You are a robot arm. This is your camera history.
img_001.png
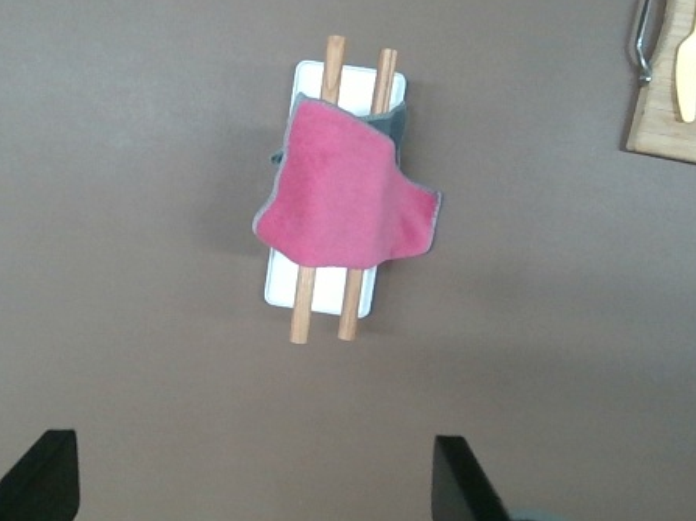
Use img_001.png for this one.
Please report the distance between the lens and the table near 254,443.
Estimated at 0.626m.

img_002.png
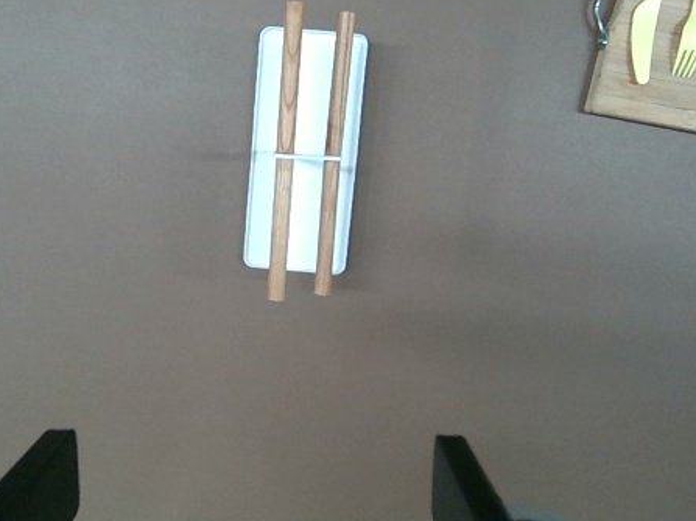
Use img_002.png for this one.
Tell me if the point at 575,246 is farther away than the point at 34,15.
Yes.

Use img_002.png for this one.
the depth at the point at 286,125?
Its depth is about 0.479m.

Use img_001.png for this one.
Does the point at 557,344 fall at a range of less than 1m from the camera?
Yes.

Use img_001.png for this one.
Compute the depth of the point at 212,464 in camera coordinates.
Roughly 0.627m from the viewpoint.

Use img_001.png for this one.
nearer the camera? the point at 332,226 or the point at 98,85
The point at 332,226 is closer.

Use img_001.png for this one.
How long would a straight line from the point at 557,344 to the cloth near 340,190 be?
My estimate is 0.298m.

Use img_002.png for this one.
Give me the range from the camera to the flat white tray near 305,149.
I'd estimate 0.530m.

